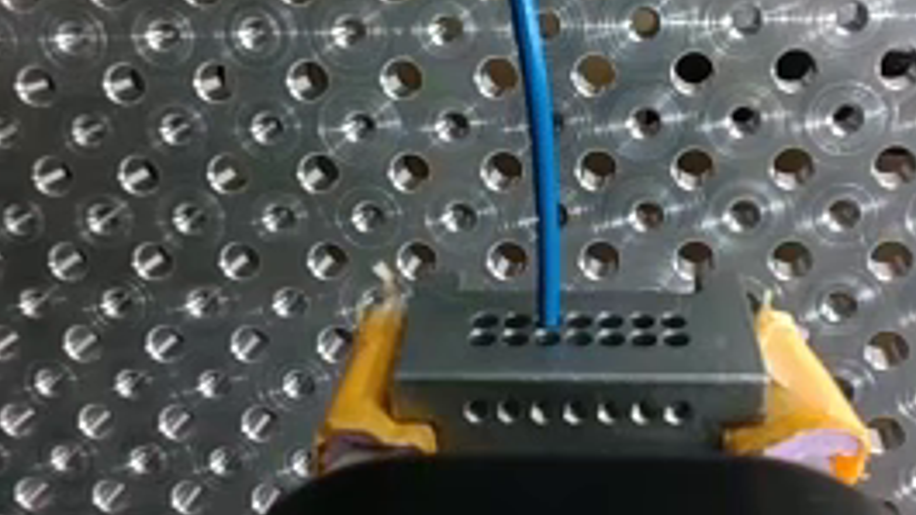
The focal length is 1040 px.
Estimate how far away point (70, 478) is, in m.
0.252
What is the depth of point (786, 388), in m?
0.117
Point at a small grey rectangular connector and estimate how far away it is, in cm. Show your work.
Location: (634, 381)
Opposite edges: (400, 362), (766, 376)
Size in pixels = sqrt((766 - 400)^2 + (376 - 362)^2) = 366 px
Actual size ≈ 4.0 cm
Distance = focal length * actual size / size in pixels = 1040 * 4.0 / 366 = 11.4 cm
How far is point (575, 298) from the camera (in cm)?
12.6
